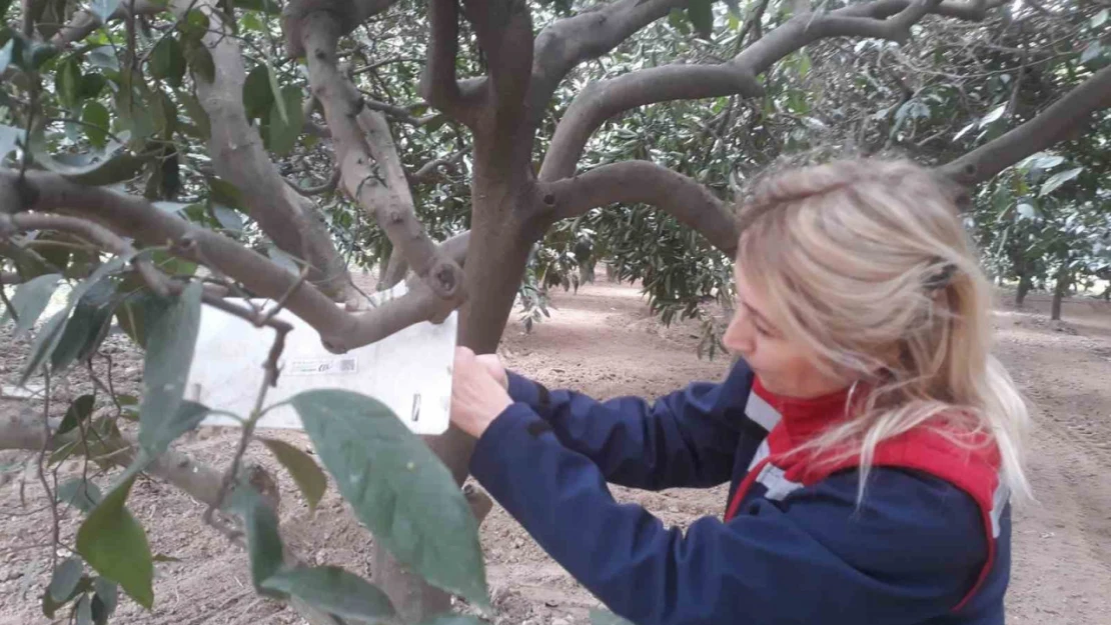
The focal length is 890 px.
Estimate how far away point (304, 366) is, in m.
0.84
